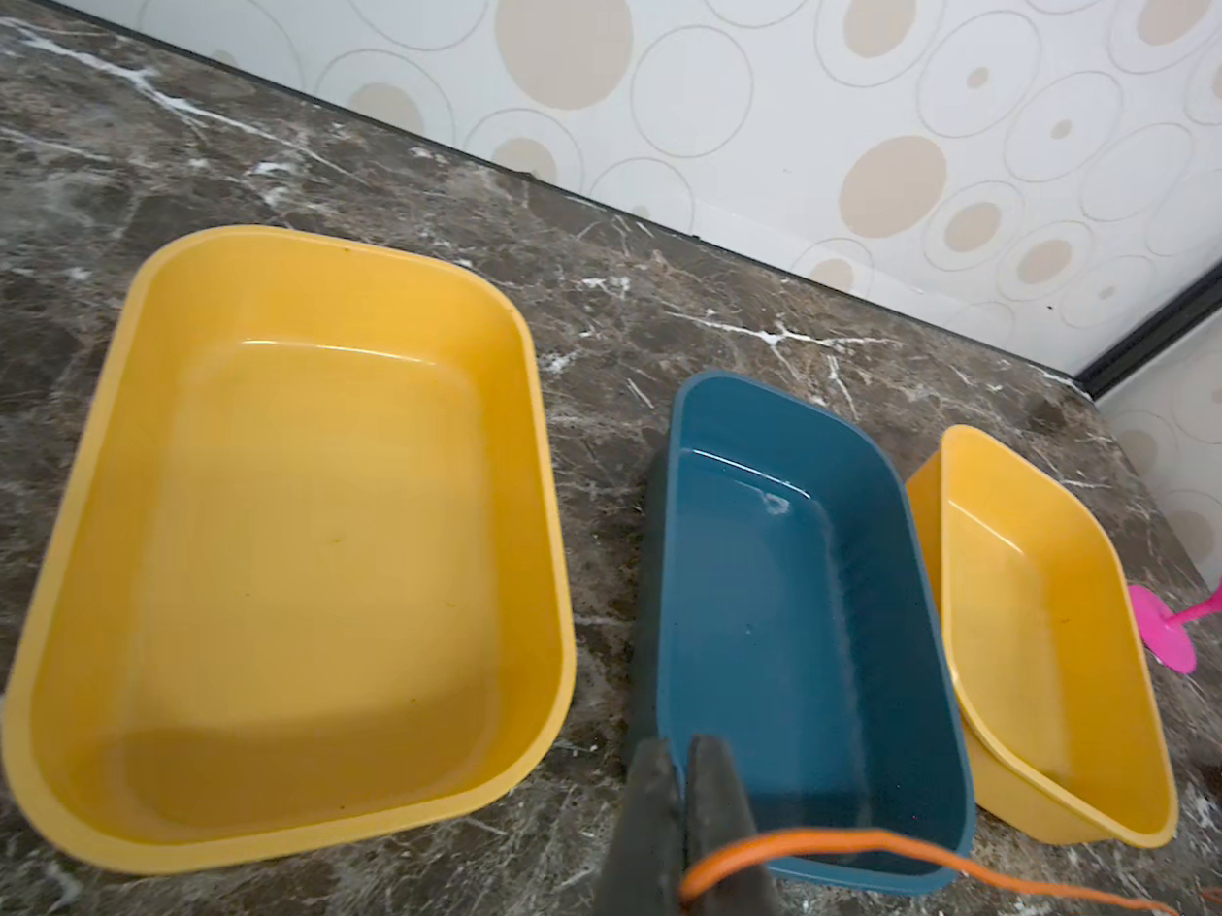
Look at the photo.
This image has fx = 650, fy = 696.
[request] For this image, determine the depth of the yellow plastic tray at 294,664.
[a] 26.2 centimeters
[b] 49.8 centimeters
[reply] a
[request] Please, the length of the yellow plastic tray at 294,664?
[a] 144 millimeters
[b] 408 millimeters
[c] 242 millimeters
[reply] c
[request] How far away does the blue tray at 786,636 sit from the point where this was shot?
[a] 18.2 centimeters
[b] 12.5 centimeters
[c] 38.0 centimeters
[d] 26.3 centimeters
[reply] c
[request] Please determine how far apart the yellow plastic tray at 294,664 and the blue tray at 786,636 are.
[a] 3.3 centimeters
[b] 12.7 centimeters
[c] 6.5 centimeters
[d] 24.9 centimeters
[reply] d
